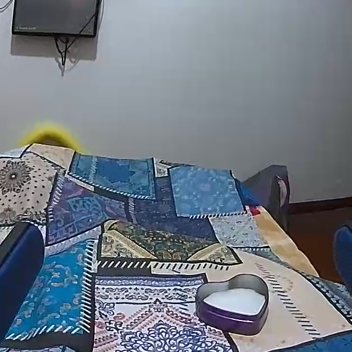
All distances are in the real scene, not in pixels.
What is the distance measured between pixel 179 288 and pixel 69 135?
4.162 feet

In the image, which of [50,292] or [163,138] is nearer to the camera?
[50,292]

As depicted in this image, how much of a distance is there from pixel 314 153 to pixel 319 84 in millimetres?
427

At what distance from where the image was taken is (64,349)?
331 mm

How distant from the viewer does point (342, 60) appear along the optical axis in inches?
71.96

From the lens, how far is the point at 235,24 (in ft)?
5.256

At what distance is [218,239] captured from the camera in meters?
0.841

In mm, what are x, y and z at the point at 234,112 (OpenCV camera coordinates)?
(307, -327, 1775)

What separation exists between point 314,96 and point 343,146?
430mm

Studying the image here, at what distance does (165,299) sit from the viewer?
0.478 m

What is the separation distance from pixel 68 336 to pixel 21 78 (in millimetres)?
1397

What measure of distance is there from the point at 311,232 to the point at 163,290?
1.643 meters

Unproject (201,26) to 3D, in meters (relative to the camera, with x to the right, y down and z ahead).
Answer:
(0.124, -0.723, 1.568)

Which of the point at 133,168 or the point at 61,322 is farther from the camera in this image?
the point at 133,168

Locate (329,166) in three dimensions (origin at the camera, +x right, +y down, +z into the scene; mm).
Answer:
(982, -38, 2079)

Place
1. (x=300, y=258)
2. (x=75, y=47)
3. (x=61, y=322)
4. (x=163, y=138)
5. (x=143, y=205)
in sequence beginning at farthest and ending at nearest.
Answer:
1. (x=163, y=138)
2. (x=75, y=47)
3. (x=143, y=205)
4. (x=300, y=258)
5. (x=61, y=322)

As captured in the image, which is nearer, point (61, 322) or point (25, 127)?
point (61, 322)

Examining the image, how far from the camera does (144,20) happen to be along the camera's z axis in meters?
1.494

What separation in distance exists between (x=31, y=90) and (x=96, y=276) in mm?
1252

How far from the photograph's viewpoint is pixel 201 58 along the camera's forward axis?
162.7 centimetres

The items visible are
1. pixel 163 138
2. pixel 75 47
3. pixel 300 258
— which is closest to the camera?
pixel 300 258

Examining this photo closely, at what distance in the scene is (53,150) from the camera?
96.1 cm

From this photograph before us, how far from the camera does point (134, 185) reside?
1.011 meters
